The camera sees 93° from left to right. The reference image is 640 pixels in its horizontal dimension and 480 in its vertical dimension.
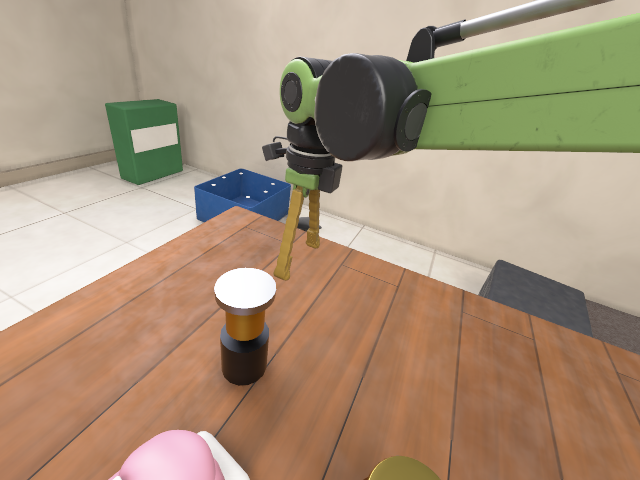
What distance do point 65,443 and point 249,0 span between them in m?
2.685

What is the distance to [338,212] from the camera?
2637 millimetres

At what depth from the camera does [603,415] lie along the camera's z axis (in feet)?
1.604

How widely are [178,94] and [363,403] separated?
315.3 cm

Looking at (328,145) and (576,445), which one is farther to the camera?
(576,445)

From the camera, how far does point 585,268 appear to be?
202.5 cm

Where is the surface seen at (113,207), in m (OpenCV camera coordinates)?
(-1.528, -0.241, 2.262)

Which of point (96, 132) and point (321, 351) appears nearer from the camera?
point (321, 351)

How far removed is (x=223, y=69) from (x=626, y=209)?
9.703 ft

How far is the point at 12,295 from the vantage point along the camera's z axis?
1.470 meters

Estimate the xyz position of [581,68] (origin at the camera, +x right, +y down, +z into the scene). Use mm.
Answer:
(178, -117, 208)

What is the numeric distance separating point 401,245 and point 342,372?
200.6cm

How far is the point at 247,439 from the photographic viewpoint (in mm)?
387

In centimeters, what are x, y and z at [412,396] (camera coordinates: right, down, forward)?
(14.2, 24.0, 46.9)

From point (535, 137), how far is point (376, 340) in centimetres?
41.4

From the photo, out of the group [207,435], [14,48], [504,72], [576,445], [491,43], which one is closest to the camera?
[504,72]

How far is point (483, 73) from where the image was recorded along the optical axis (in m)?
0.253

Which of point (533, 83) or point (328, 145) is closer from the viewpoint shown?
point (533, 83)

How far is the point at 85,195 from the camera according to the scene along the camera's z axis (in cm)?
234.9

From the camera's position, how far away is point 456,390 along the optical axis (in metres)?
0.489

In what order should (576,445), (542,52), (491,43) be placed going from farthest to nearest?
(491,43) → (576,445) → (542,52)

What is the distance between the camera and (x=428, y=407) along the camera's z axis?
45.8 centimetres

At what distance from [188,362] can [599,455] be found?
1.998 ft
